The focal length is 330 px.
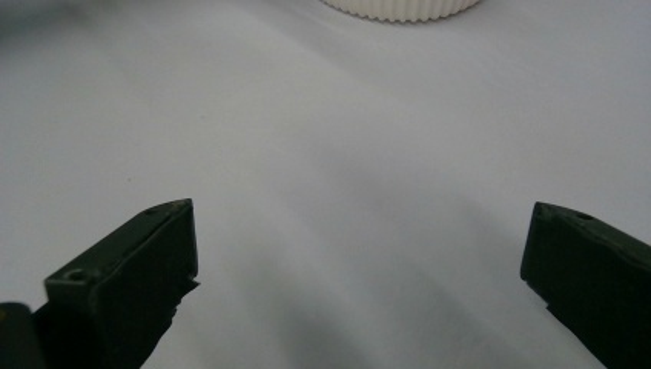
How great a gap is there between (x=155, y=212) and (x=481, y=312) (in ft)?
0.35

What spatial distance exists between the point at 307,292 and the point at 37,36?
30.9 cm

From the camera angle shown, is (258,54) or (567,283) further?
(258,54)

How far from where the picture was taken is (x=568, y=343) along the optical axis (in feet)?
0.35

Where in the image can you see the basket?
(399, 6)

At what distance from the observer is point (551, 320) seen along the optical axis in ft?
0.36

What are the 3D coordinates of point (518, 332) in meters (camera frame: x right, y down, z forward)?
(0.064, 0.049, 0.109)

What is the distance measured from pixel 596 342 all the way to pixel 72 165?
22.4 centimetres

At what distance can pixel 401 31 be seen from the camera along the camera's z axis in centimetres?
21.6

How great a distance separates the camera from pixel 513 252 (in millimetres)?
125

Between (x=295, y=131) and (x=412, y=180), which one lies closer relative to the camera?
(x=412, y=180)

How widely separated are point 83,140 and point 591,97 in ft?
0.89

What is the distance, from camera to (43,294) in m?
0.13

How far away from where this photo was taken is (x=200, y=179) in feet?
0.53

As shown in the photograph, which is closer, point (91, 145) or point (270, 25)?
point (91, 145)

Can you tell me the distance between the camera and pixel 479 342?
0.358 ft

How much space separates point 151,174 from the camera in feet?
0.55

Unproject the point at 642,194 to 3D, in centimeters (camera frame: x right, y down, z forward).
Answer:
(12.8, 0.4, 13.4)
